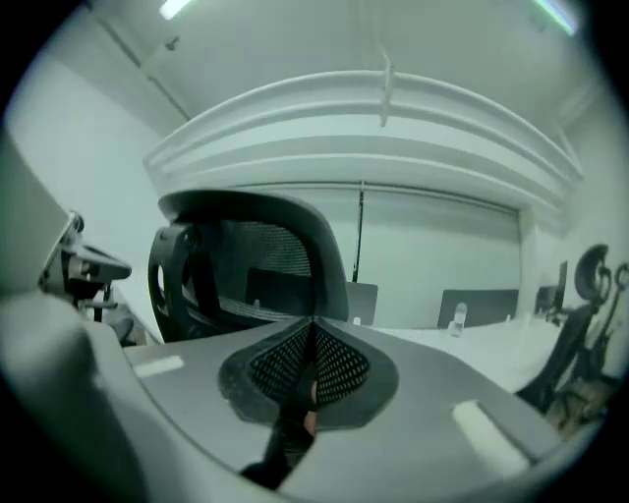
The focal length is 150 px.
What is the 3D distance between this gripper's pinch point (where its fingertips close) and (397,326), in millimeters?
1179

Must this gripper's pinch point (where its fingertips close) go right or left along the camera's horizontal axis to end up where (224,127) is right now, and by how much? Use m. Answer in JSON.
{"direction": "left", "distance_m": 0.710}

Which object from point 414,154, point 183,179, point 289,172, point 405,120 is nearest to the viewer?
point 405,120

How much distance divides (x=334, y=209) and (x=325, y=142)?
52.1 cm

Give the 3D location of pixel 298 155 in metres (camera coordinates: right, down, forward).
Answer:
(-0.141, -0.765, 1.131)

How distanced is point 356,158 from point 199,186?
1.802 metres

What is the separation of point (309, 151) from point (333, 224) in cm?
62.5

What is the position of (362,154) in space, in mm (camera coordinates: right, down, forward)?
(352, -690, 984)

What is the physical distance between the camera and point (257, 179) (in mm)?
1300

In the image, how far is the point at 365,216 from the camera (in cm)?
110.6

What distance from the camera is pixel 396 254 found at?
3.343 ft

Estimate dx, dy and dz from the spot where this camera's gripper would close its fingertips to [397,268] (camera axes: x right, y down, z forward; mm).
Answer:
(612, 108, 899)

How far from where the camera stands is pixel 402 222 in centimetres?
103.1

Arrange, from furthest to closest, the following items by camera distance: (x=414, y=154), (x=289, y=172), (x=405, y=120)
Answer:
1. (x=289, y=172)
2. (x=414, y=154)
3. (x=405, y=120)

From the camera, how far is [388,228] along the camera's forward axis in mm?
1053

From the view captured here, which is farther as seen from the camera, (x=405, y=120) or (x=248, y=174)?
(x=248, y=174)

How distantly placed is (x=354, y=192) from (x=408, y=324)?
3.667 feet

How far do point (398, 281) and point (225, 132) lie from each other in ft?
5.817

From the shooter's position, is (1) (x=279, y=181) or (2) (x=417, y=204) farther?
(1) (x=279, y=181)

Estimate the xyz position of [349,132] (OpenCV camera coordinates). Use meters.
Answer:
(0.239, -0.802, 0.875)

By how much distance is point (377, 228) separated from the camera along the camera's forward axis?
107.3 centimetres

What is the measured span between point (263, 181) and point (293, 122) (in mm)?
604

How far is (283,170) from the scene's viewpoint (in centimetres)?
115.4

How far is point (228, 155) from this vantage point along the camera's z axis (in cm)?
119.0

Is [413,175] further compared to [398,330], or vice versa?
[413,175]

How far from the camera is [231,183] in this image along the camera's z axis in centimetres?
139.2

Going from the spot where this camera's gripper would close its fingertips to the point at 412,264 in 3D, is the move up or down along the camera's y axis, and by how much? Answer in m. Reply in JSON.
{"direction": "down", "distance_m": 0.080}
